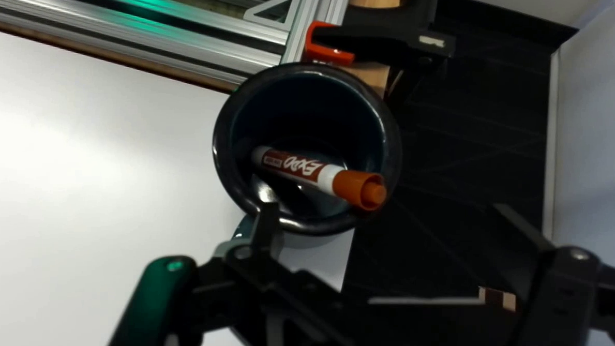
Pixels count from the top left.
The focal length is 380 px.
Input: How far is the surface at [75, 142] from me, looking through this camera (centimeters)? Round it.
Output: 29 centimeters
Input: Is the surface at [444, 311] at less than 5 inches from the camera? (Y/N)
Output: Y
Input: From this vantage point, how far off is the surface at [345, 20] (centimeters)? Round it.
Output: 30 centimeters
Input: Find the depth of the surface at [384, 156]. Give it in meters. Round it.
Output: 0.21 meters
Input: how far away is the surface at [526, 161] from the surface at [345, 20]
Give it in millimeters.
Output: 1088 millimeters
